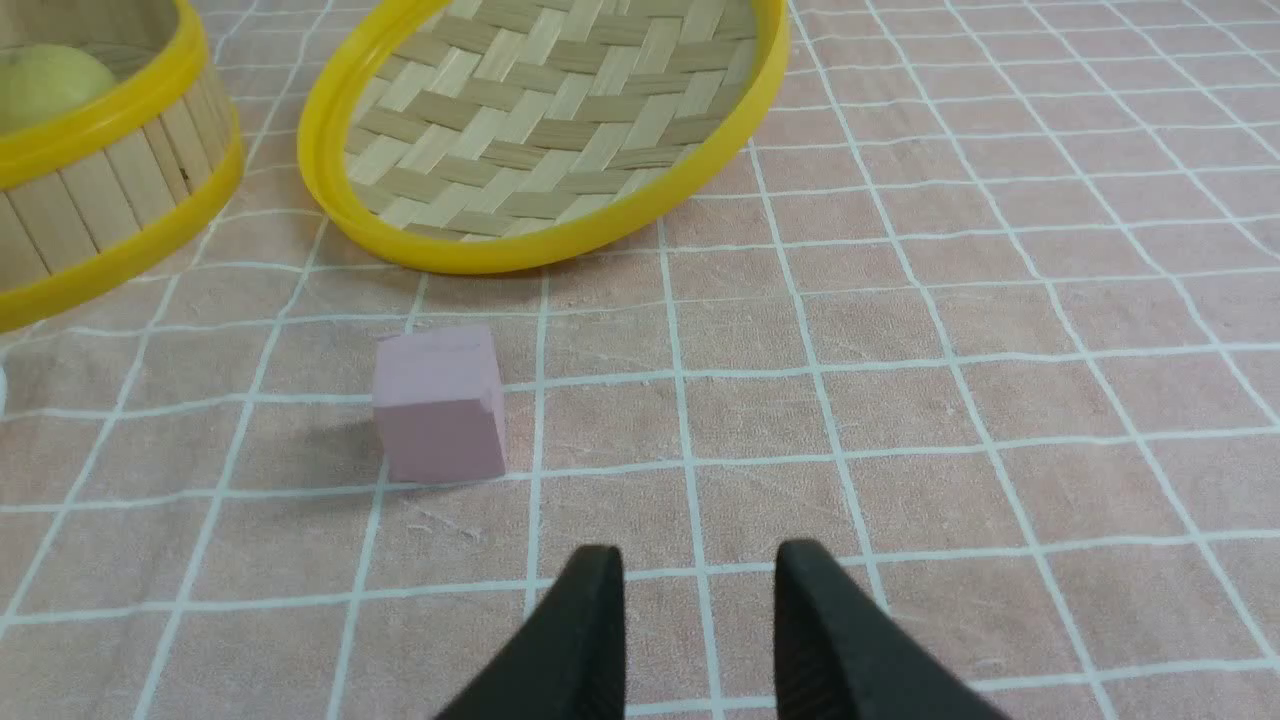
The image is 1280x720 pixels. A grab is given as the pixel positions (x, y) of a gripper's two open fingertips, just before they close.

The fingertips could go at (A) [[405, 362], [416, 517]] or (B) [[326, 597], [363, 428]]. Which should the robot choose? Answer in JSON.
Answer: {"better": "A", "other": "finger_hits_object"}

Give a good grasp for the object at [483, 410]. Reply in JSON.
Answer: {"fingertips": [[356, 440], [539, 413]]}

